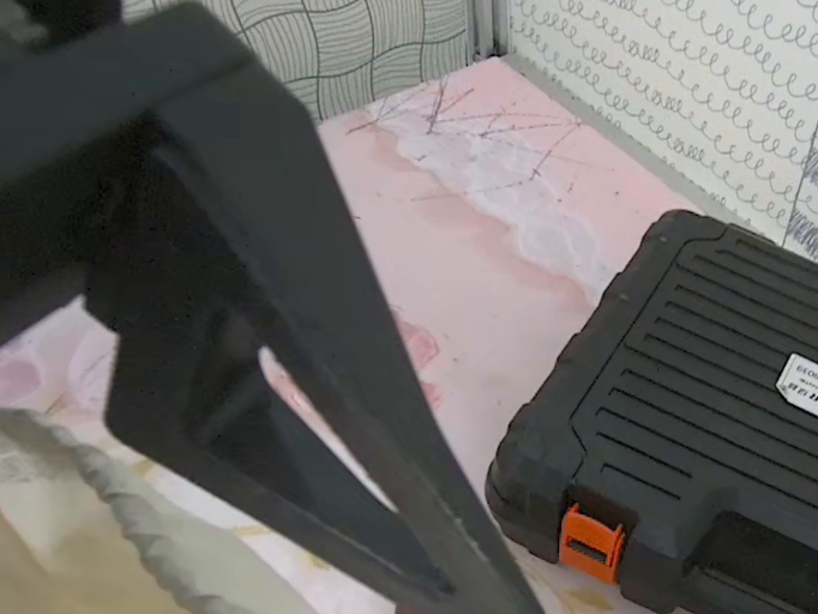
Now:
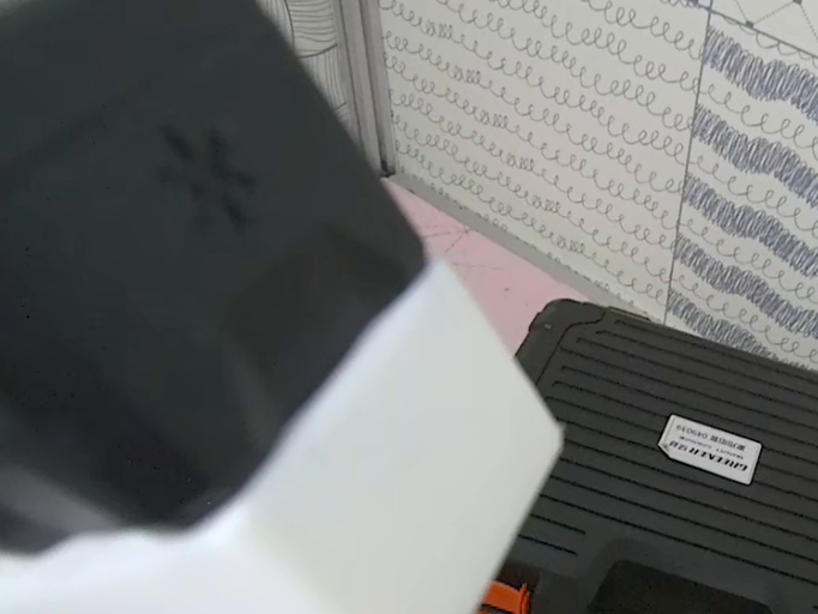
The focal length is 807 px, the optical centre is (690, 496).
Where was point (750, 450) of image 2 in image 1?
out of view
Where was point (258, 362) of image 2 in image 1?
moved
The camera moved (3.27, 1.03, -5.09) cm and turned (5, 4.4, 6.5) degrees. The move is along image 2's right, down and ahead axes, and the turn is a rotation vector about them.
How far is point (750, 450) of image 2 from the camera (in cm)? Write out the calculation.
Match in image 1: out of view, so can't triangulate
Depth by eye ≈ 58.4 cm
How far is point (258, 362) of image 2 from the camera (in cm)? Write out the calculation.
Match in image 1: it moved, so can't triangulate
Depth by eye ≈ 5.1 cm
